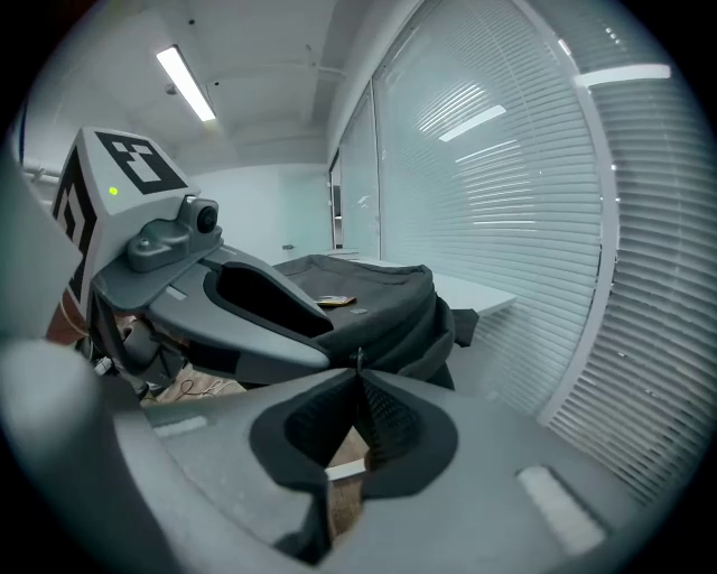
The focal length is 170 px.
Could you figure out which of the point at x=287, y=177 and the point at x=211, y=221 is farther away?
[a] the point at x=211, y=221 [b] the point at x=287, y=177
b
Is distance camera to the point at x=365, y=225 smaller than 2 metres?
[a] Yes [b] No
a
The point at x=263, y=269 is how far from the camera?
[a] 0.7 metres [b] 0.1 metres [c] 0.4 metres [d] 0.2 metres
b
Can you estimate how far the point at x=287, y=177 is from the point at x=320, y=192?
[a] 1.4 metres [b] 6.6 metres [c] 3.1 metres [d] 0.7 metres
d
